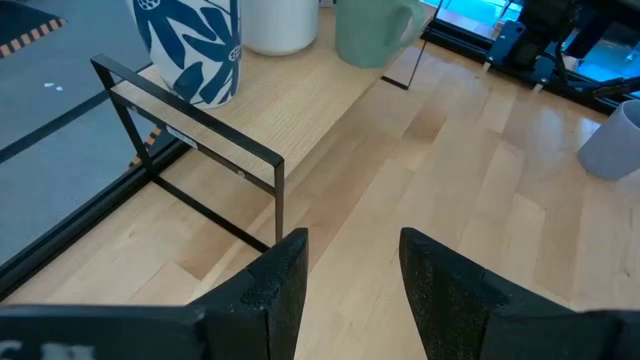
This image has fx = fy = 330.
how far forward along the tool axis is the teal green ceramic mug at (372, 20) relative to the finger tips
262 millimetres
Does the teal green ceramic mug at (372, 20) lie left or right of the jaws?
right
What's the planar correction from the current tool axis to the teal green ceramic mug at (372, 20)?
right by 38 millimetres, up by 99 millimetres
